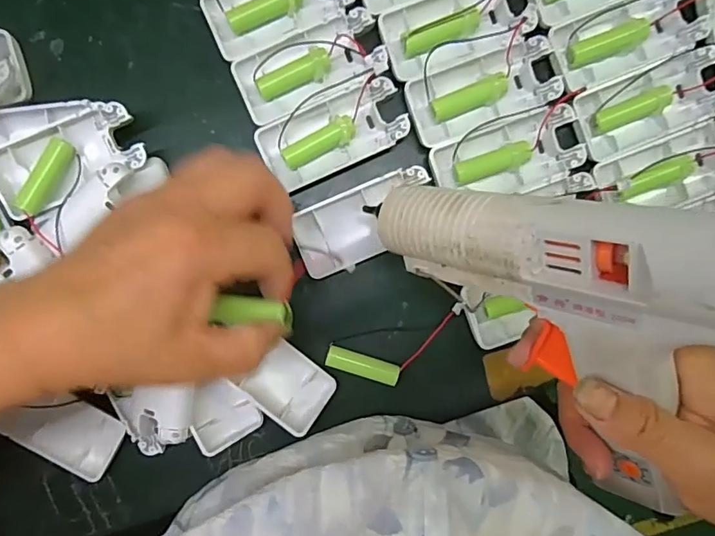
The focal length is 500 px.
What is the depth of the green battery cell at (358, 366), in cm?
33.8
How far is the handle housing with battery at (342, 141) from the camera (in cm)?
33.1
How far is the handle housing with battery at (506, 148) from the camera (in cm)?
32.8
